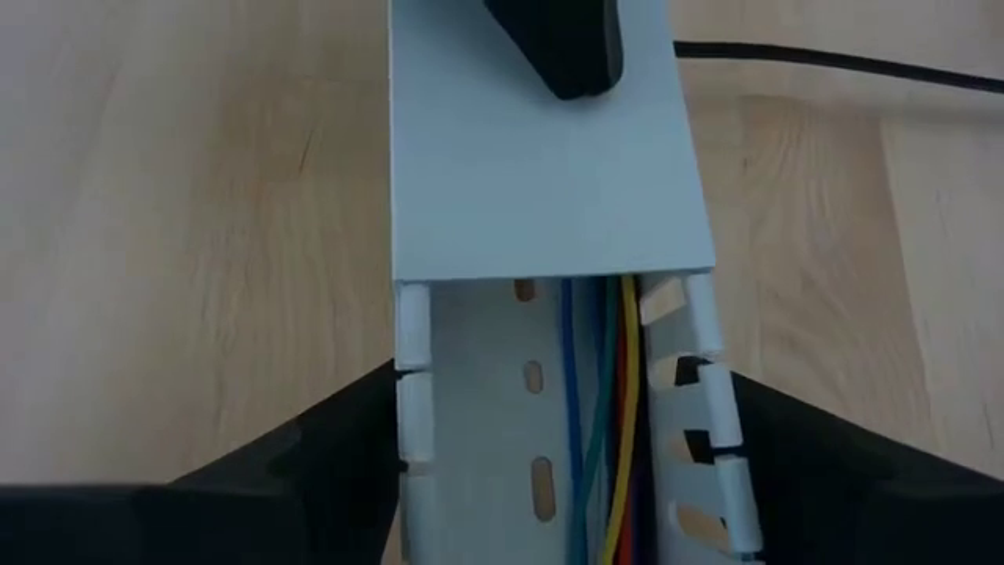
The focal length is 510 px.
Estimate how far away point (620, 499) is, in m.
0.101
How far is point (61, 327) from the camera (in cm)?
11.8
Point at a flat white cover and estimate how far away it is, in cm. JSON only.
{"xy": [535, 174], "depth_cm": 8.7}
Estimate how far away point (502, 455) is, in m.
0.109
